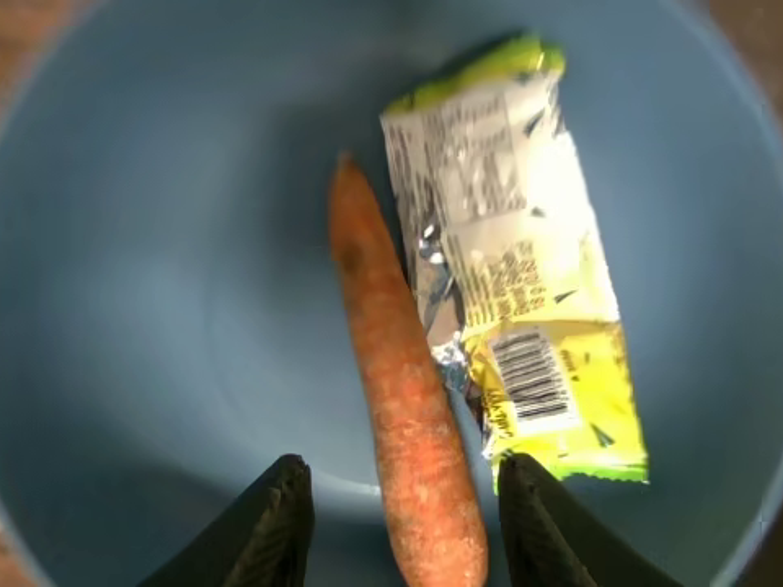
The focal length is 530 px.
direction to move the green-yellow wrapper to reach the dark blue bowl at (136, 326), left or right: left
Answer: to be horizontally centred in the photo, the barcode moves left.
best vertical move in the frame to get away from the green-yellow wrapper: down
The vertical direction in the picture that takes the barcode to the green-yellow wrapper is up.
